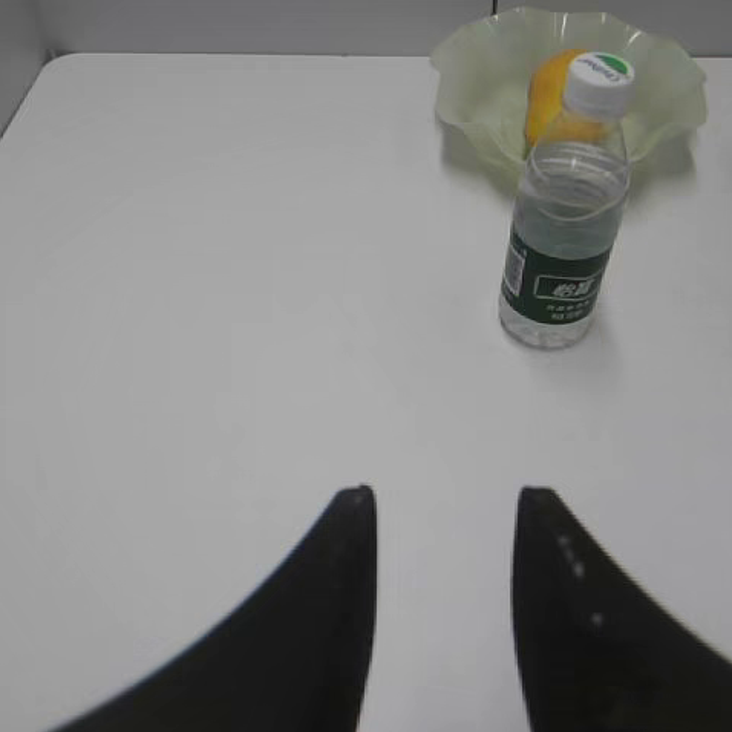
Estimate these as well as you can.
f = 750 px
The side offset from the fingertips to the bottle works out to 6.6 centimetres right.
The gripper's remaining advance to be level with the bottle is 27.9 centimetres.
